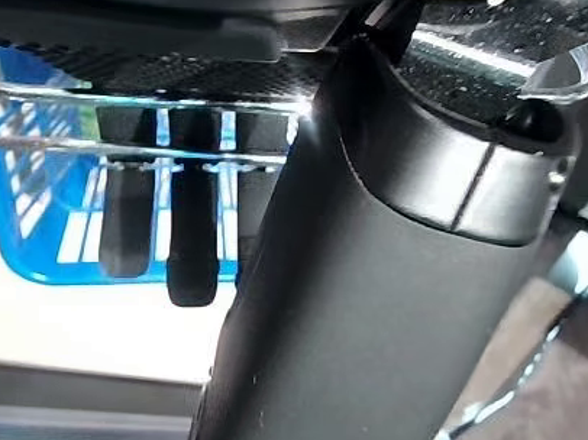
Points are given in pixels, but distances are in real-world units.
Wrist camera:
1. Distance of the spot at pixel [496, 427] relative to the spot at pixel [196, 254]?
about 99.8 cm
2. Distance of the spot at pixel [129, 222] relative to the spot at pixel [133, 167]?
about 2.0 cm
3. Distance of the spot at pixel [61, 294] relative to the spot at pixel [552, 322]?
about 86.6 cm
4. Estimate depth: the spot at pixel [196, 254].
about 17.1 cm
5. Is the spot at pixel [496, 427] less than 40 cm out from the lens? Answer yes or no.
no
